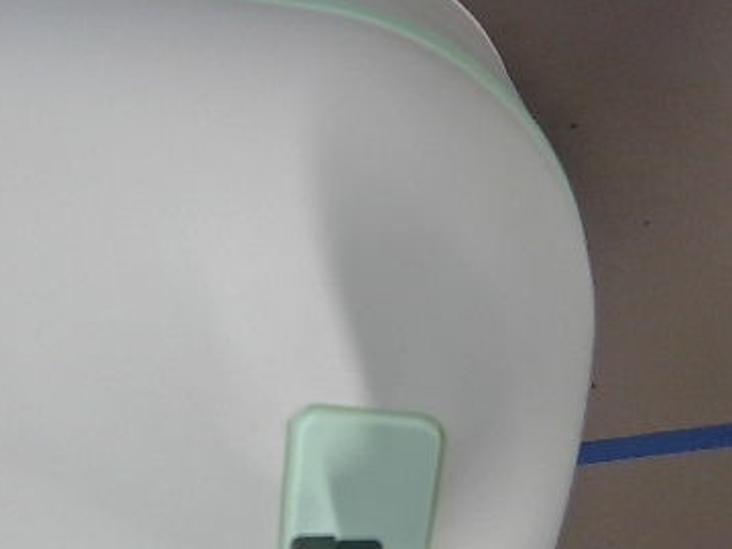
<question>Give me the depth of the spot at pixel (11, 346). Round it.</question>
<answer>The camera is 15 cm from the spot at pixel (11, 346).</answer>
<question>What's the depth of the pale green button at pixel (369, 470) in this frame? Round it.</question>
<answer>The depth is 16 cm.</answer>
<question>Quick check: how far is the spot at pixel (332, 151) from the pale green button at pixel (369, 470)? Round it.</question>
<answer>About 5 cm.</answer>
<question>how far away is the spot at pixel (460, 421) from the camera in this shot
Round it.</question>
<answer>Maybe 16 cm.</answer>
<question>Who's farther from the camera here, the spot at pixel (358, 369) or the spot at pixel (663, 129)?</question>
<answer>I think the spot at pixel (663, 129).</answer>
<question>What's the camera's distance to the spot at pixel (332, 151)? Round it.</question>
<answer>About 14 cm.</answer>
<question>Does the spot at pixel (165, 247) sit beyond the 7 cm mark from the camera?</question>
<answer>yes</answer>
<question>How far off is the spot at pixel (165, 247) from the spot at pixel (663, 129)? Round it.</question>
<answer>Just about 22 cm.</answer>
